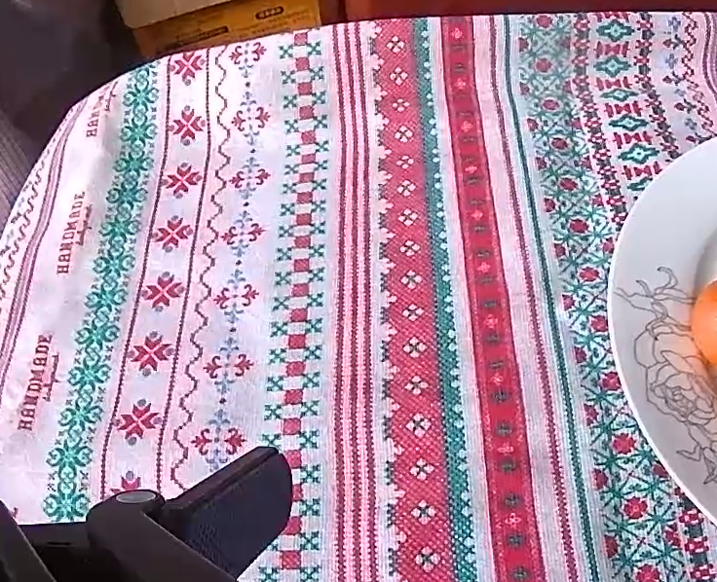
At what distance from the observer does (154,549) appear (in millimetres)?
87

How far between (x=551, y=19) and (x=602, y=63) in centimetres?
3.2

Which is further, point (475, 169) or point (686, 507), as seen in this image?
point (475, 169)

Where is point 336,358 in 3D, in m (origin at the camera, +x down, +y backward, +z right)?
(0.023, -0.253, -0.008)

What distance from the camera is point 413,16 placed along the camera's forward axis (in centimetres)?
30.4

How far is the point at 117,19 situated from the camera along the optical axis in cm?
43.3

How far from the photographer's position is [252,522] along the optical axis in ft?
0.410

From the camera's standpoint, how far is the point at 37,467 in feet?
0.805

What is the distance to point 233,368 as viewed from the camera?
259mm

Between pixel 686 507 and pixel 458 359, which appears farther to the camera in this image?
pixel 458 359

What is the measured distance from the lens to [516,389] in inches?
9.19

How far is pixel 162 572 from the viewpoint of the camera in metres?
0.081

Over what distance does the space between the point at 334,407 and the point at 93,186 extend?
0.532 ft

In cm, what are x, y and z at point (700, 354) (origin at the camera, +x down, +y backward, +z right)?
(2.2, -21.9, 11.1)

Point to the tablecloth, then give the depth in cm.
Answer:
(330, 239), 28.6 cm

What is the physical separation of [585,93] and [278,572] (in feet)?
0.769

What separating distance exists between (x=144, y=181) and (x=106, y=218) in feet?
0.081

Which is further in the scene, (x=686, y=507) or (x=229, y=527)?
(x=686, y=507)
